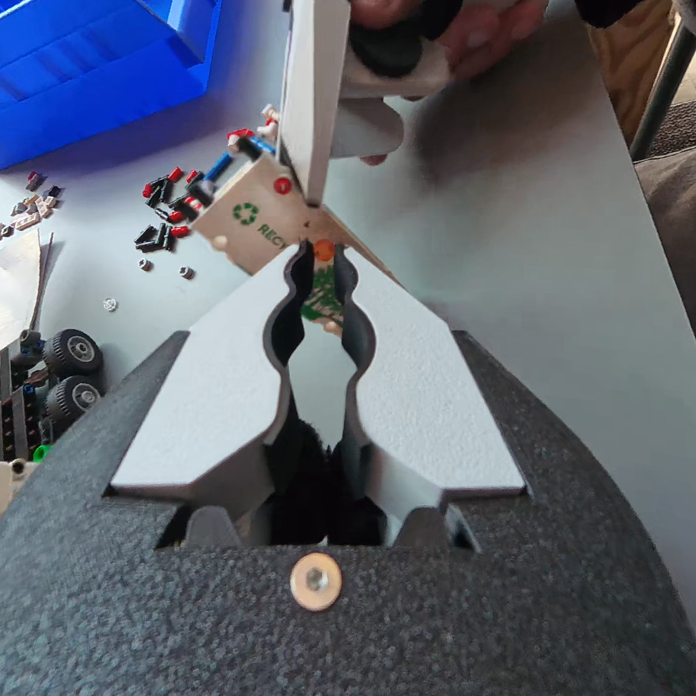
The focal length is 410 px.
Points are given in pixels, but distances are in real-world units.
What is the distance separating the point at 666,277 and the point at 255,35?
31.2 cm

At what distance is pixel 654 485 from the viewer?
15.0 centimetres

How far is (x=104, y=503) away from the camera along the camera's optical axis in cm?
6.3

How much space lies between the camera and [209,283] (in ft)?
0.774

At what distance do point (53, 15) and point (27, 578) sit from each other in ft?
1.022

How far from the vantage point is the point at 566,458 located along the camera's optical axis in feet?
0.243

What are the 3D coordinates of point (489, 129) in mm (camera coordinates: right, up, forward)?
(71, 112, 200)

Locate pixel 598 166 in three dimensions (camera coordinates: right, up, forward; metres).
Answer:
(0.109, 0.081, 0.179)

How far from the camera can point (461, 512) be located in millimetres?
66

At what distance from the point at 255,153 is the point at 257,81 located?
0.656ft

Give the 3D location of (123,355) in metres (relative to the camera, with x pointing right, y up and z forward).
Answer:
(-0.137, -0.003, 0.244)

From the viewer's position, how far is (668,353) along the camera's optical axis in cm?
15.6

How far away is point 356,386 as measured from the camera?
0.084m

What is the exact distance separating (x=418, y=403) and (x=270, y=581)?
0.040 m

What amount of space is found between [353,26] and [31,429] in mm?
245

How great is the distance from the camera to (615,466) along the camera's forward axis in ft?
0.506

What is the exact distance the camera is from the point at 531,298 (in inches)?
6.92
